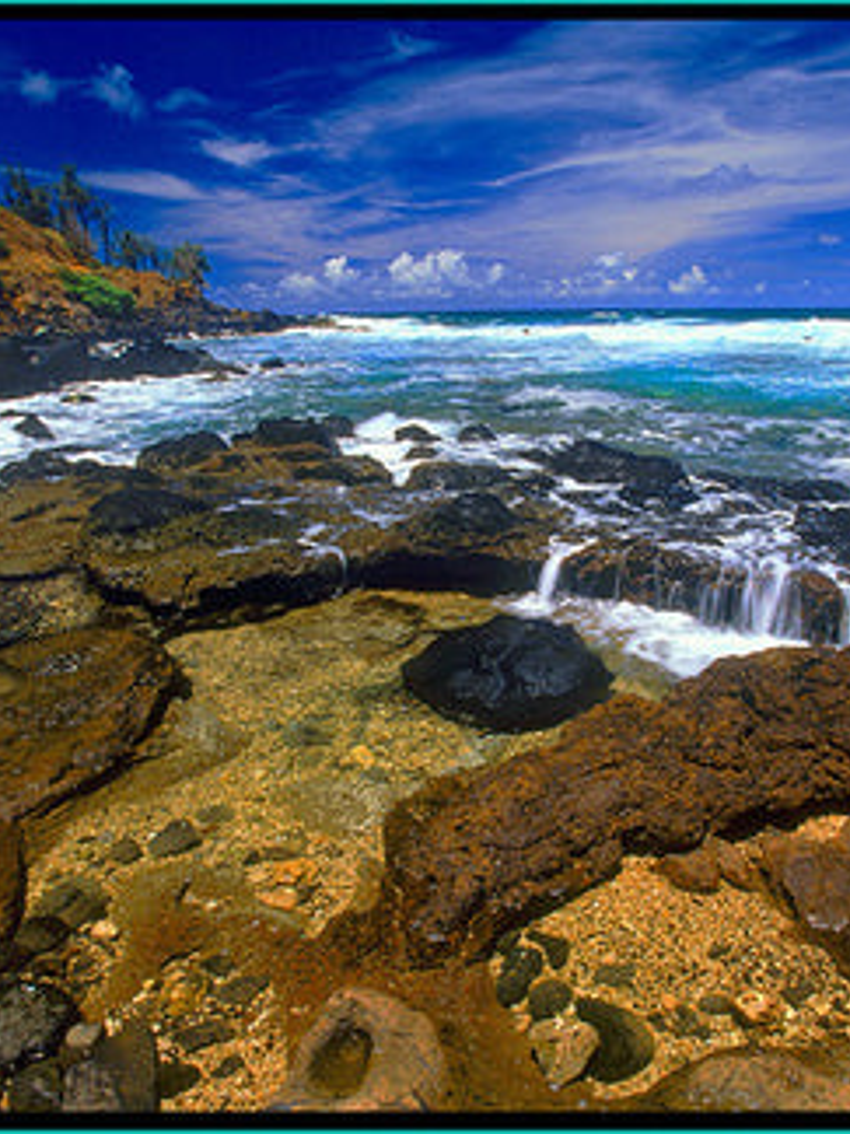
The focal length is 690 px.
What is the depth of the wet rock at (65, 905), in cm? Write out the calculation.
Edge pixels: (31, 918), (102, 884)
Actual size ≈ 34.9 cm
Size in the image = √((102 − 31)² + (918 − 884)²) = 79 px
Depth = focal length × actual size / size in the image = 690 × 34.9 / 79 = 304.8 cm
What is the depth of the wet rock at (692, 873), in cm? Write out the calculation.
Edge pixels: (656, 868), (720, 869)
Actual size ≈ 28.6 cm
Size in the image = √((720 − 656)² + (869 − 868)²) = 64 px
Depth = focal length × actual size / size in the image = 690 × 28.6 / 64 = 308.3 cm
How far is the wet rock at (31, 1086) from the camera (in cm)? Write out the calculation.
Edge pixels: (8, 1088), (62, 1088)
Actual size ≈ 17.6 cm
Size in the image = 62 − 8 = 54 px
Depth = focal length × actual size / size in the image = 690 × 17.6 / 54 = 224.9 cm
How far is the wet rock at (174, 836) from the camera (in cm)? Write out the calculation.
Edge pixels: (146, 848), (201, 834)
Actual size ≈ 28.9 cm
Size in the image = √((201 − 146)² + (848 − 834)²) = 57 px
Depth = focal length × actual size / size in the image = 690 × 28.9 / 57 = 349.8 cm
